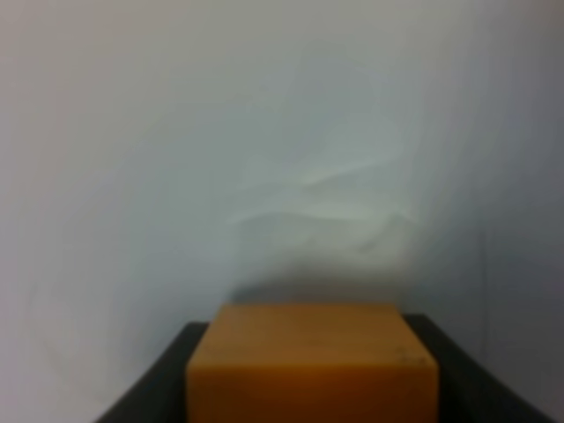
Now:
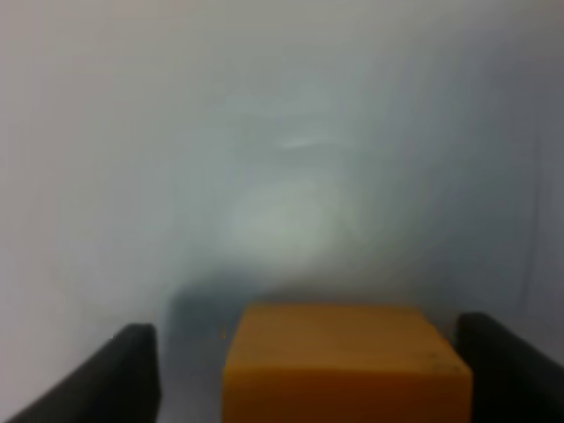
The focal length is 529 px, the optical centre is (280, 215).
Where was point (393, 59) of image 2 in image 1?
[333, 151]
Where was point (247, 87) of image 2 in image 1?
[210, 190]
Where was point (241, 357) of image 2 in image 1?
moved
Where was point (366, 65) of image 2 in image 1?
[310, 159]
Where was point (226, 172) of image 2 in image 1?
[202, 266]
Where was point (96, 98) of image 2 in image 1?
[88, 213]
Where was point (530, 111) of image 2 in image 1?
[464, 184]
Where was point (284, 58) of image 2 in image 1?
[238, 161]
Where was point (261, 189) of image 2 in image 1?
[234, 278]
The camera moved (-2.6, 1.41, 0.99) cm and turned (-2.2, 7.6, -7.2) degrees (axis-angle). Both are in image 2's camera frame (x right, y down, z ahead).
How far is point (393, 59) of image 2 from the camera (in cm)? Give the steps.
Match in image 1: (333, 151)
Lens distortion: small
Without the rotation = (333, 151) rotated by (2.2, -7.6, 7.2) degrees = (272, 133)
Disparity in x = 272 - 393 = -121 px
Pixels from centre = 272 - 280 = -8 px
Depth = (focal length * move right - pixels from centre * move ahead) / disparity = (529 * (-2.6) - (-8) * 0.99) / (-121) = (-1375.4 - (-7.92)) / (-121) = -1367.48 / (-121) = 11.3 cm
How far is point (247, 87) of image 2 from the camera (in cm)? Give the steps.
Match in image 1: (210, 190)
Lens distortion: small
Without the rotation = (210, 190) rotated by (2.2, -7.6, 7.2) degrees = (142, 155)
Disparity in x = 142 - 247 = -105 px
Pixels from centre = 142 - 280 = -138 px
Depth = (focal length * move right - pixels from centre * move ahead) / disparity = (529 * (-2.6) - (-138) * 0.99) / (-105) = (-1375.4 - (-136.62)) / (-105) = -1238.78 / (-105) = 11.8 cm
